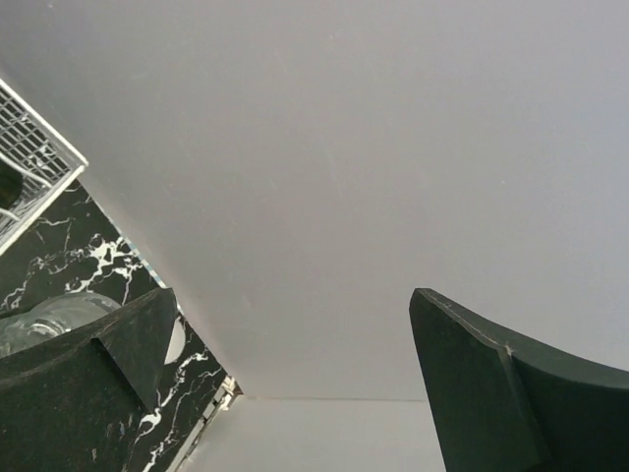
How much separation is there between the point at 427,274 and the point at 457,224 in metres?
0.06

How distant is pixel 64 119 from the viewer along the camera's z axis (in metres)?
0.47

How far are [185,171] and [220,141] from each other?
6.5cm

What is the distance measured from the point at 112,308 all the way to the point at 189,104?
0.20m

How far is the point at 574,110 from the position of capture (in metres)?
0.30

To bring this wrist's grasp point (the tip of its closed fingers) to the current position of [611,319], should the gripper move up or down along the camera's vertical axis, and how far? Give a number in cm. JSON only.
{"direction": "down", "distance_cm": 5.0}

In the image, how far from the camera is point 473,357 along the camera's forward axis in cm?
9.8

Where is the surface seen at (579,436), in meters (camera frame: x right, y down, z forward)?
(0.038, 0.029, 0.062)

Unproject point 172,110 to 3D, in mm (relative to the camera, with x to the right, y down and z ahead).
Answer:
(-140, -124, 416)

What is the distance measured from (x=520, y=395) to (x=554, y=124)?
28.8 centimetres

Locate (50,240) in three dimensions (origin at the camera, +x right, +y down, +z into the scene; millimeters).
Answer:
(-293, 5, 459)

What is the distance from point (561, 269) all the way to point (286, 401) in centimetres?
40.0

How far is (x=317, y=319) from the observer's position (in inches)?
19.80

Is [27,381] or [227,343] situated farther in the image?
[227,343]

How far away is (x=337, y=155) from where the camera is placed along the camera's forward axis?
0.38 meters

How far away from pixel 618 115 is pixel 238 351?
0.50 m

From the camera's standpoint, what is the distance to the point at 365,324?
0.48 meters

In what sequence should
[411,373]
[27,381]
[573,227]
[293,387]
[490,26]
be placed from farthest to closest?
[293,387]
[411,373]
[573,227]
[490,26]
[27,381]

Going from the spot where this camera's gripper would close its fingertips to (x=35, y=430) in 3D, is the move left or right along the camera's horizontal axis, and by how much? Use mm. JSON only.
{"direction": "left", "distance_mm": 39}

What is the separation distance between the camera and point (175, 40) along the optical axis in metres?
0.37

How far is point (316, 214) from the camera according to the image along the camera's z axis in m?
0.43

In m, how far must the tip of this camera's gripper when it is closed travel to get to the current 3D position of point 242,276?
0.38

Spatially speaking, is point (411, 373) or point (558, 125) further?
point (411, 373)

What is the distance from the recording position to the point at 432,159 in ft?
1.16

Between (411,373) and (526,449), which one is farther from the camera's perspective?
(411,373)

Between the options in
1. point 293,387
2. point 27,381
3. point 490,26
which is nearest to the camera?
point 27,381

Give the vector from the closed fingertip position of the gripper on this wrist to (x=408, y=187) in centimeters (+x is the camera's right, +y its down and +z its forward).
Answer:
(8.9, -6.3, 22.6)
